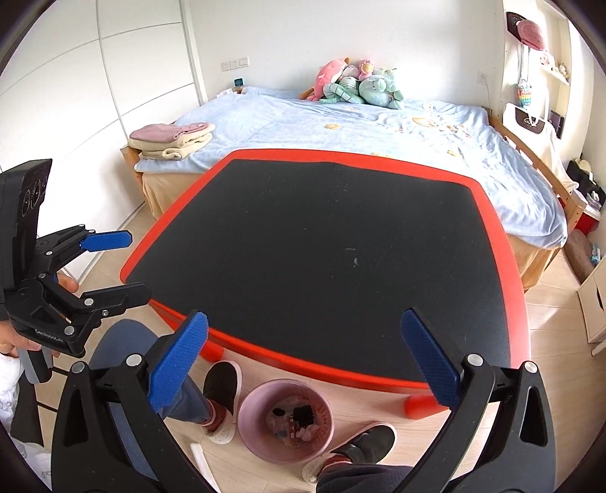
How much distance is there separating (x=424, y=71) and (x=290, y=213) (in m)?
1.528

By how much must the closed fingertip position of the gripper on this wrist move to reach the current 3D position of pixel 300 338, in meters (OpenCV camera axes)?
(-0.004, 0.075, 0.137)

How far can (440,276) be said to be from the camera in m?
0.302

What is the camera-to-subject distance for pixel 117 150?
3.533 feet

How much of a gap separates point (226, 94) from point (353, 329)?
1.670m

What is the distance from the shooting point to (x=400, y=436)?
466 mm

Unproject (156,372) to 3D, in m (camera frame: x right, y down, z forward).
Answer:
(-0.052, 0.045, 0.061)

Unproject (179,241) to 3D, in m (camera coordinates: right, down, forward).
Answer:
(-0.238, -0.009, 0.406)

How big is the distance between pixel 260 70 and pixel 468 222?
1.798 metres

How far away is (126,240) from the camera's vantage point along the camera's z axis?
0.193 m

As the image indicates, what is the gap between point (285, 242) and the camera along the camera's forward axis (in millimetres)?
378

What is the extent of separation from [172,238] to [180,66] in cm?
186.8

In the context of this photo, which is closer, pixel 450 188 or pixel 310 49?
pixel 450 188

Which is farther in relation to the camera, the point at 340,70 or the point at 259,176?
the point at 340,70

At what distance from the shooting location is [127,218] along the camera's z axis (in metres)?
1.305

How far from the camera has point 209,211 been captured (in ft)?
1.510

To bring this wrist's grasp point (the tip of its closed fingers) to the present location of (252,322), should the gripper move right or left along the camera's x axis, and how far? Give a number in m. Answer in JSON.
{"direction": "left", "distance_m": 0.066}

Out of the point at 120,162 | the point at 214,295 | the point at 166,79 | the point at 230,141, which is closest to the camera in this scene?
the point at 214,295

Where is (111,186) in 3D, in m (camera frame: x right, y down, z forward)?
(-1.256, -0.389, 1.117)

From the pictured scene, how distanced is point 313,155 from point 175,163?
1.964ft

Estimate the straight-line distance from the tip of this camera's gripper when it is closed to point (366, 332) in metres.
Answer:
0.168

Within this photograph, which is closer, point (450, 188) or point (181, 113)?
point (450, 188)

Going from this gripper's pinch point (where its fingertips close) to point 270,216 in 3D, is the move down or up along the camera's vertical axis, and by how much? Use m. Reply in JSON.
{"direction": "up", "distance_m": 0.090}

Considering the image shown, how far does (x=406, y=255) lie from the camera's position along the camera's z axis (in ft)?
1.103

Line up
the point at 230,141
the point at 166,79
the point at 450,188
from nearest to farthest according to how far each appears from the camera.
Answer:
the point at 450,188 → the point at 230,141 → the point at 166,79

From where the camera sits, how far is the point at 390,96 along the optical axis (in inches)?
43.10

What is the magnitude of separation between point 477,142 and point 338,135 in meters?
0.735
